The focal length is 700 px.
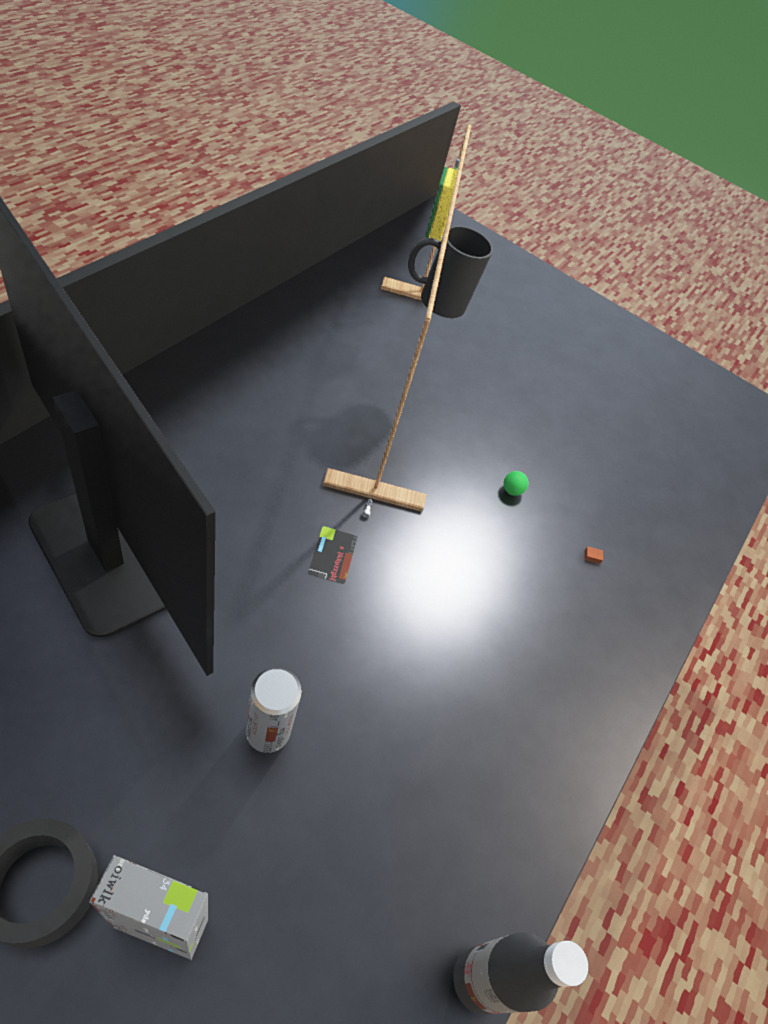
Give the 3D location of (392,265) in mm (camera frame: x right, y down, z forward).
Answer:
(18, -514, 1460)

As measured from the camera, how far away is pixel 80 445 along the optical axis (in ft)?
2.359

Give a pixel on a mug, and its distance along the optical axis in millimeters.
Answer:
[454, 270], 997 millimeters

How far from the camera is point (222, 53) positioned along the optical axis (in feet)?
12.984

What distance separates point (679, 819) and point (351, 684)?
4.609ft

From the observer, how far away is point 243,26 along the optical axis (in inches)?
166.23

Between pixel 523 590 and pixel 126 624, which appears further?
pixel 523 590

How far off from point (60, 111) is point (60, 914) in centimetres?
366.0

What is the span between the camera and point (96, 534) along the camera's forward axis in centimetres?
84.9

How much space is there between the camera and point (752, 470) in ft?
4.284

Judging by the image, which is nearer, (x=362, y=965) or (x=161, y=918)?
(x=161, y=918)

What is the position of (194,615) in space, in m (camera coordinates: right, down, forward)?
(-0.192, 0.105, 0.708)

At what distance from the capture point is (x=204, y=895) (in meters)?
0.575

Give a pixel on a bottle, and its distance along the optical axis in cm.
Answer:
[517,973], 60.3 cm

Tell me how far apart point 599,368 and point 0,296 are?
216.3 centimetres

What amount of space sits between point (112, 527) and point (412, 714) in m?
0.440

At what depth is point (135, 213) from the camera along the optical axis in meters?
2.936

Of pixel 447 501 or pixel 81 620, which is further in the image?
pixel 447 501

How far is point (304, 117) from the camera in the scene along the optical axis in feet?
12.176
